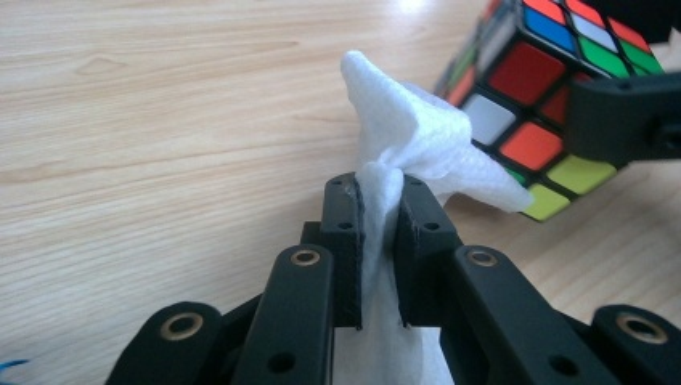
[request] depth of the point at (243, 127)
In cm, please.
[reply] 16.4 cm.
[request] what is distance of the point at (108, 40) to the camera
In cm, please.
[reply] 17.7 cm.
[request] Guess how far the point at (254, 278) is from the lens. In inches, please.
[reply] 5.0 in.
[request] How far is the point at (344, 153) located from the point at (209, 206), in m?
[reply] 0.066 m.
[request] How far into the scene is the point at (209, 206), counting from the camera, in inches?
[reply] 5.5 in.
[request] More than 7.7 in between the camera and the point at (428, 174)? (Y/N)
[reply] N.
